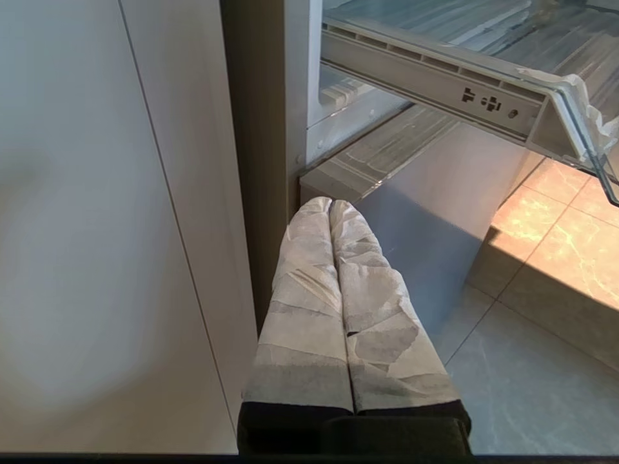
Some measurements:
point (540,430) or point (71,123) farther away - Point (540,430).
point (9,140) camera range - 0.212 m.
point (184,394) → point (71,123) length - 0.363 m.
